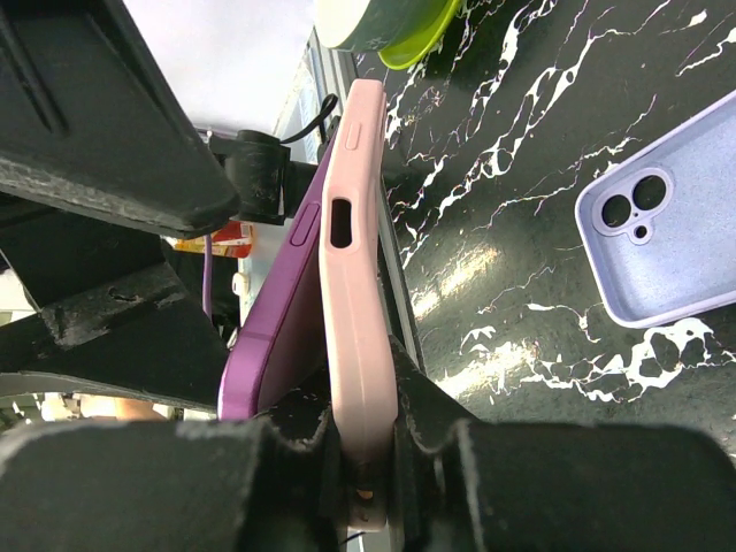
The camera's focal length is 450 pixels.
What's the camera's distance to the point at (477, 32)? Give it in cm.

32.9 cm

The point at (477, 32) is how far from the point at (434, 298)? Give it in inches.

7.9 in

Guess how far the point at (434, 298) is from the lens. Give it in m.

0.358 m

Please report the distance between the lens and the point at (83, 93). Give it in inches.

3.7 in

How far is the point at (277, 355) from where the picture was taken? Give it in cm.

8.9 cm

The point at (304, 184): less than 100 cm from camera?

yes

